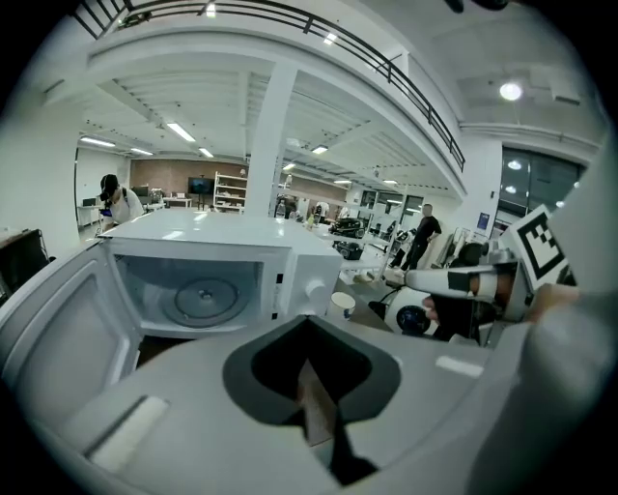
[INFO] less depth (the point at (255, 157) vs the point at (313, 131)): point at (255, 157)
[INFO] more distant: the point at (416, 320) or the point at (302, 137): point at (302, 137)
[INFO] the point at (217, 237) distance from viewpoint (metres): 0.21
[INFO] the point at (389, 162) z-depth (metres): 3.05
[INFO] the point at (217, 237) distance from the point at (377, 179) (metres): 1.85
